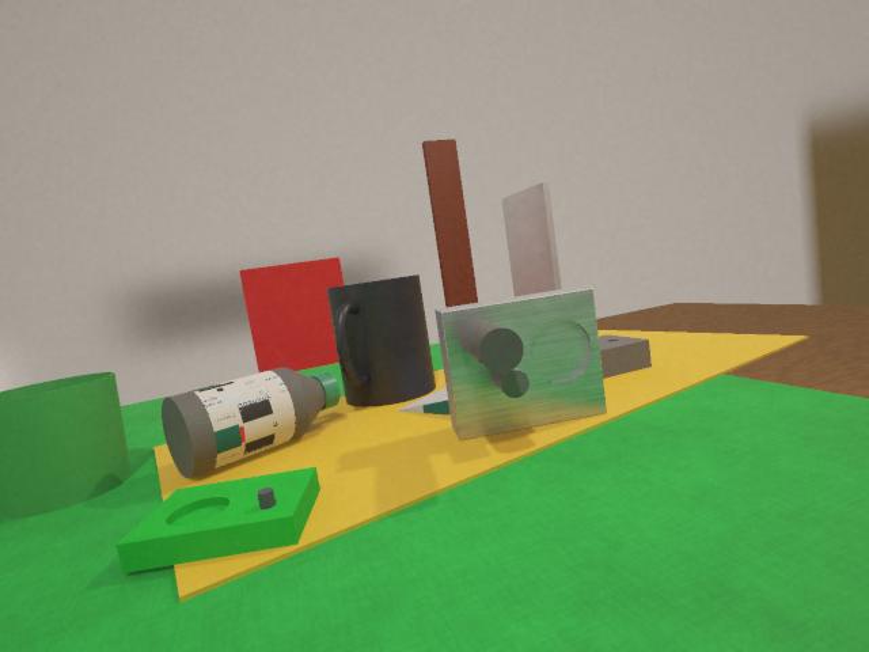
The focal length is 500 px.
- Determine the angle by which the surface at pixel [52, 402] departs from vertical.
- Around 2°
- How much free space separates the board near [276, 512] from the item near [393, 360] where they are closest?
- Around 14.5 cm
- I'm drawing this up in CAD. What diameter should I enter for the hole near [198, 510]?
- Around 2.9 cm
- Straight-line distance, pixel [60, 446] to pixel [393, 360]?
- Around 24.9 cm
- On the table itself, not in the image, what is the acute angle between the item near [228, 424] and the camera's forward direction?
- Around 46°
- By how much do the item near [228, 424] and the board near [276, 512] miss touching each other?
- Around 4.0 cm
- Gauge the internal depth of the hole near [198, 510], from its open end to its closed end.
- Around 0.5 cm
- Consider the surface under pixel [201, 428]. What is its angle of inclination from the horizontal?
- Around 75°
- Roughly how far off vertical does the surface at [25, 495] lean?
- Around 3°
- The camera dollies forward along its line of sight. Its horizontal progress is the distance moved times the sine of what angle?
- Around 84°
